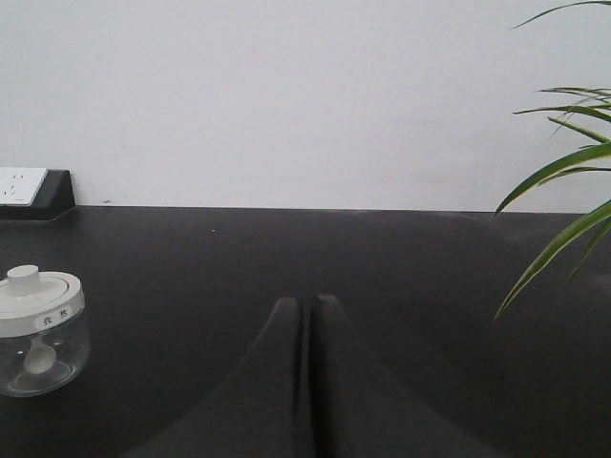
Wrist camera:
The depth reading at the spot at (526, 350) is 47 centimeters.
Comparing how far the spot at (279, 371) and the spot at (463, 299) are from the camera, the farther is the spot at (463, 299).
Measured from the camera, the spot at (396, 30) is 78 centimeters away.
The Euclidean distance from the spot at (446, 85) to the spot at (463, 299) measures 41 centimeters.
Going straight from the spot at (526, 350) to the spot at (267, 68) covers 57 centimeters.
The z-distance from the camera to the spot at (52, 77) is 80 centimeters.
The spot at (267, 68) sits 80 centimeters from the camera.
